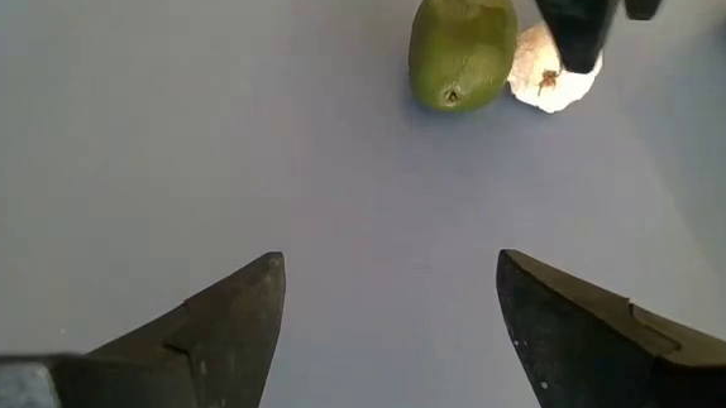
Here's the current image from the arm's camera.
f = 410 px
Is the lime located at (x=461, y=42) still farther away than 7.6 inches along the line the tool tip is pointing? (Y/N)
N
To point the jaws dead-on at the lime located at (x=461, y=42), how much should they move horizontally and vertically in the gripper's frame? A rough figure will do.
Shift 0.04 meters to the right and 0.06 meters up.
